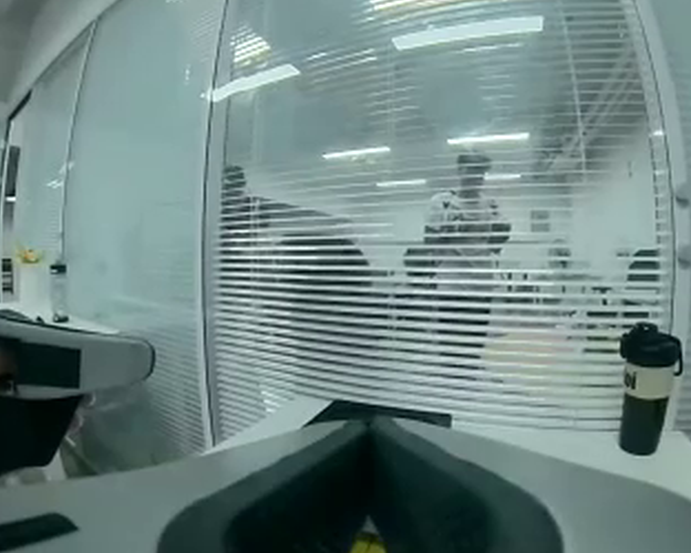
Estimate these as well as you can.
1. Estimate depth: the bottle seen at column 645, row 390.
Approx. 380 millimetres.
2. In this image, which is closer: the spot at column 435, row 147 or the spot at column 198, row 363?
The spot at column 435, row 147.
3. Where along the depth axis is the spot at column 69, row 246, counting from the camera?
Approx. 1326 millimetres.
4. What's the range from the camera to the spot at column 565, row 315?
Approx. 524 millimetres.
